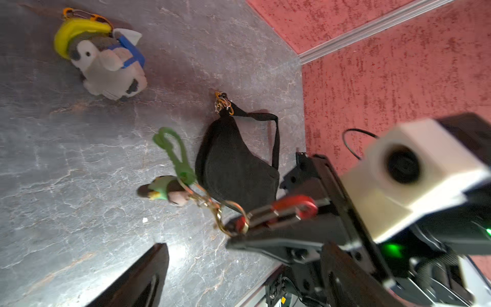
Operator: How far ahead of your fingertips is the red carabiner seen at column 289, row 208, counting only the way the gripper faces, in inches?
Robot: Around 1.3 inches.
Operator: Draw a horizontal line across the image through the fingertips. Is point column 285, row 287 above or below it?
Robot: Below.
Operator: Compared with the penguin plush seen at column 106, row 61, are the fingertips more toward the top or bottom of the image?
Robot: Bottom.
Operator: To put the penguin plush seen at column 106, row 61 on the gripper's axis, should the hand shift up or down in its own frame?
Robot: Up.
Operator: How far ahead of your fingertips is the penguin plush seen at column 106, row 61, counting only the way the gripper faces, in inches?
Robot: Around 5.7 inches.
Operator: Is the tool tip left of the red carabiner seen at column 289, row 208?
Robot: Yep.
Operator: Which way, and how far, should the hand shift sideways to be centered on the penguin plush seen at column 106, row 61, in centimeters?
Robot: 14.8 centimeters left.
